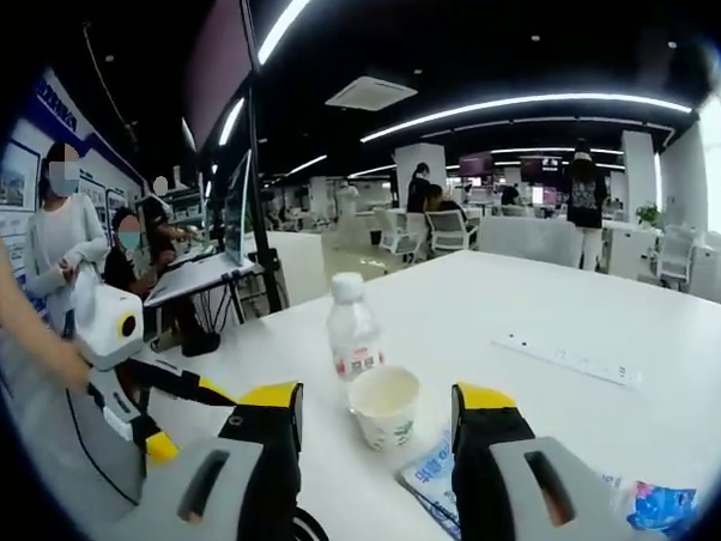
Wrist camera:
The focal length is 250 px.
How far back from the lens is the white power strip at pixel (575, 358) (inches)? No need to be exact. 11 inches
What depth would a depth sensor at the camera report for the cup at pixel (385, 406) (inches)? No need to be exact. 8 inches
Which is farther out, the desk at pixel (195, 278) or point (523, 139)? point (523, 139)
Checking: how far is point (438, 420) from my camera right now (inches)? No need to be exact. 10 inches
